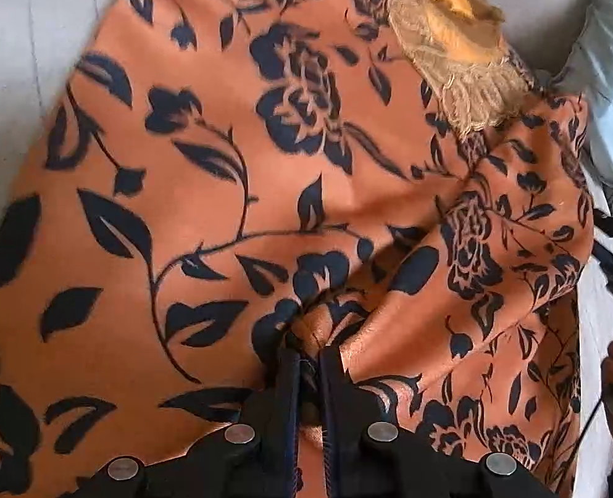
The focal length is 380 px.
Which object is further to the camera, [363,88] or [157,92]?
[363,88]

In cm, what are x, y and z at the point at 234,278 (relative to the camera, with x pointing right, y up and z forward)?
(-2.8, -1.1, 14.4)

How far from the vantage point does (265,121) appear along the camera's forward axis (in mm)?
170

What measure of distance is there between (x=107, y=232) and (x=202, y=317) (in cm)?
4.6

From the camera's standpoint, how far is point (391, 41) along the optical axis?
24.9 centimetres

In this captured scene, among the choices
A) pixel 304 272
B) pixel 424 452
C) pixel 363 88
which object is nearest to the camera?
pixel 424 452

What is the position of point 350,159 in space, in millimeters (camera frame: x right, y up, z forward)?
(23, 47, 198)

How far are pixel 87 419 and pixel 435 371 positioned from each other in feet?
0.484

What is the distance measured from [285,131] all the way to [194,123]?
4.4 centimetres

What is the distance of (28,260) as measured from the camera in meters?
0.103

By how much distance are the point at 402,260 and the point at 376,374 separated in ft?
0.203

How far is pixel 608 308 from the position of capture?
1.514 ft

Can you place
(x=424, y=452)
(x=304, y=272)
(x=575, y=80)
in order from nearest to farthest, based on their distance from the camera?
(x=424, y=452), (x=304, y=272), (x=575, y=80)

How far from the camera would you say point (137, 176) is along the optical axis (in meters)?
0.132

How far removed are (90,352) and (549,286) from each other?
10.02 inches

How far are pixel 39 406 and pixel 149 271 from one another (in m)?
0.061

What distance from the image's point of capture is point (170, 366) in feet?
0.392

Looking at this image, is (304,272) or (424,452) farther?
(304,272)

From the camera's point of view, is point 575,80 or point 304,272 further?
point 575,80

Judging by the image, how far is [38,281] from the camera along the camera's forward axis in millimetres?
103

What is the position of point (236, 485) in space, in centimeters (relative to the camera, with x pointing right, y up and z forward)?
(-1.4, -4.9, 6.7)

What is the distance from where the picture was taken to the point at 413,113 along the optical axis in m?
0.243

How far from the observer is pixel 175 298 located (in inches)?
5.08
